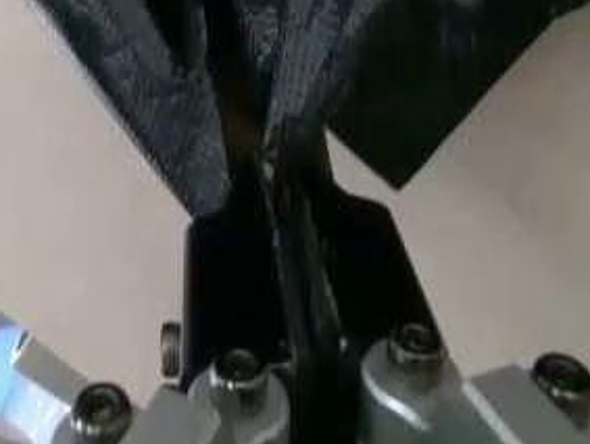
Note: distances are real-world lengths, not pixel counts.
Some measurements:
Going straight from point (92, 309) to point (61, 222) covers 7.8 cm.
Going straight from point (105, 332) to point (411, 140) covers 32.9 cm.
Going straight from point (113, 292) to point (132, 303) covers 1.6 cm.
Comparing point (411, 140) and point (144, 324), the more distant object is point (144, 324).
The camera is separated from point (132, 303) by 52.6 cm.
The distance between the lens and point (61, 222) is 49.1 cm.
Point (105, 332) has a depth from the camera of 56.1 cm.
